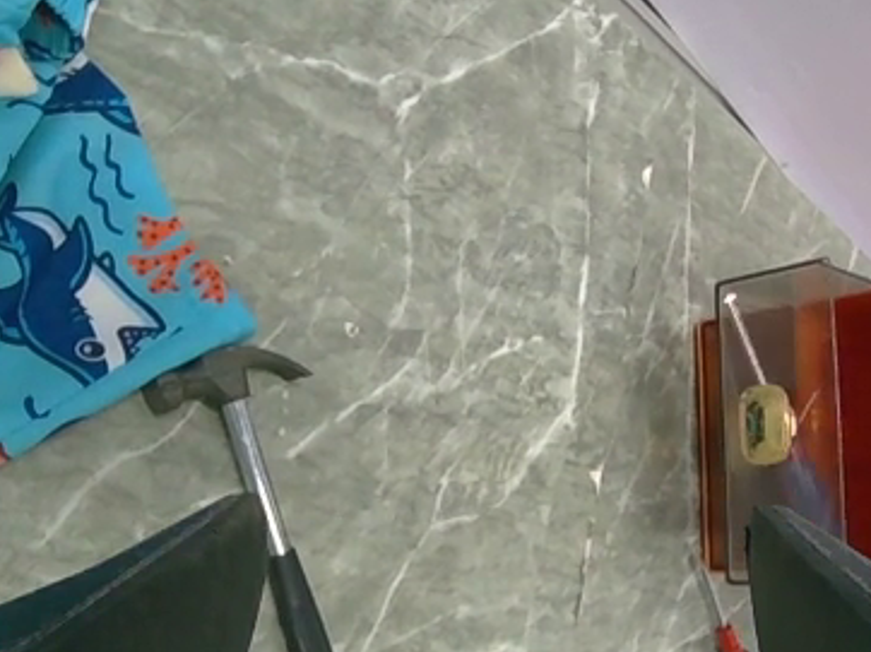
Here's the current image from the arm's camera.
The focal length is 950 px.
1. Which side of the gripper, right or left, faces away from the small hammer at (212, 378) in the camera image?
right
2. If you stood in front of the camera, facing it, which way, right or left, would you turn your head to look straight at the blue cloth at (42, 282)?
right
